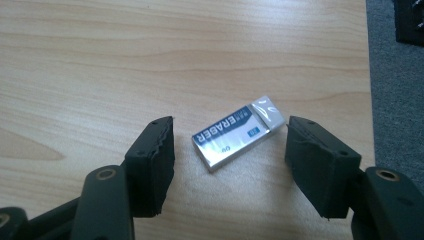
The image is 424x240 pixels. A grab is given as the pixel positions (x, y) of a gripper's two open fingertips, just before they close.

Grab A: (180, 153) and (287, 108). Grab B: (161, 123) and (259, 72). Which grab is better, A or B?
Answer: A

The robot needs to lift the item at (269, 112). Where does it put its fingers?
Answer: [[217, 103], [262, 171]]

